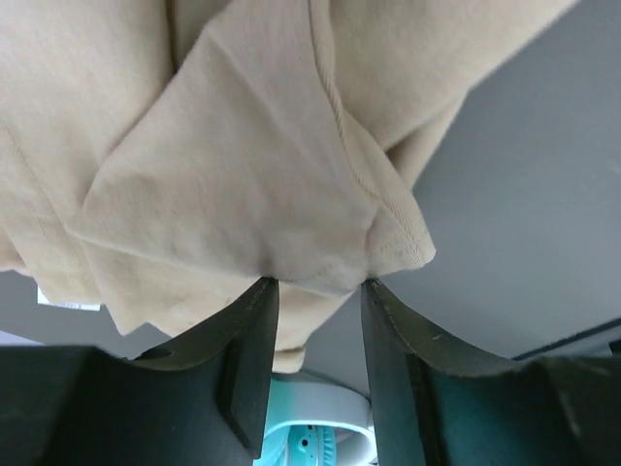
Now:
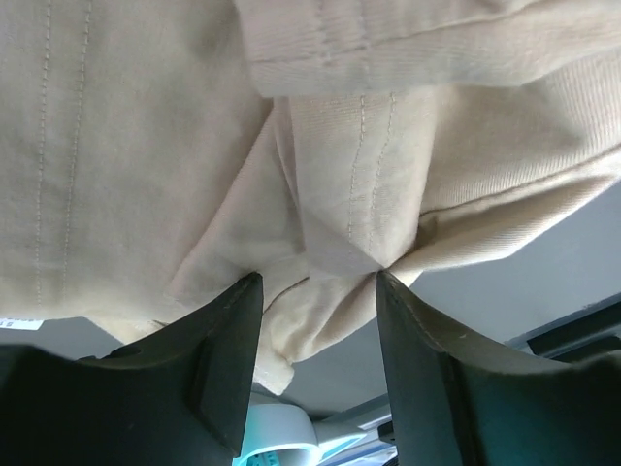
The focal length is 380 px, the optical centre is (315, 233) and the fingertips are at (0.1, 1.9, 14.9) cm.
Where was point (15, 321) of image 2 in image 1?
[80, 305]
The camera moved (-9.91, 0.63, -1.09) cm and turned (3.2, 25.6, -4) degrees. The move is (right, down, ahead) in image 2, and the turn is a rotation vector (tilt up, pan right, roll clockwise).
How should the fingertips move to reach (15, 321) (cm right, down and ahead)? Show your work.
Same point in image 1: (80, 305)
Lens distortion: small
With the camera's turn undone = (80, 305) rotated by (-3.2, -25.6, 4) degrees = (-296, 342)
Disparity in x = -296 - 15 = -311 px
Pixels from centre = -296 - 315 = -611 px
Depth = (focal length * move right - pixels from centre * move ahead) / disparity = (380 * (-9.91) - (-611) * (-1.09)) / (-311) = (-3765.8 - 665.99) / (-311) = -4431.79 / (-311) = 14.3 cm
Right of the camera ≈ -11.5 cm
Down from the camera ≈ 3.4 cm
Offset = (right, down, depth) - fingertips = (-11.5, 3.4, 14.3) - (0.1, 1.9, 14.9) = (-11.6, 1.5, -0.6) cm
Between the fingers? no
